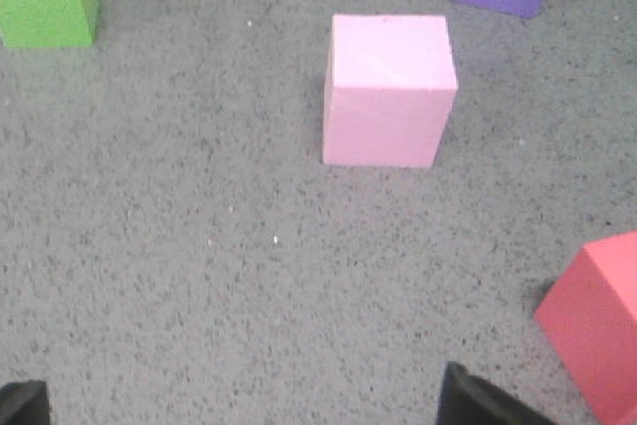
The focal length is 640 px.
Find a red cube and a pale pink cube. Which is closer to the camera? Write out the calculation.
Red cube: pixel (605, 323), depth ≈ 26.4 cm
Pale pink cube: pixel (390, 90), depth ≈ 32.5 cm
Compare the depths: 26.4 < 32.5
Closer to the camera: red cube
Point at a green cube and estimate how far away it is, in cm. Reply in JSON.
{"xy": [43, 13], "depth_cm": 42.0}
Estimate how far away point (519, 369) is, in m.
0.30
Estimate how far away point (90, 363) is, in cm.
30.7
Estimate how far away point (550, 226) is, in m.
0.34
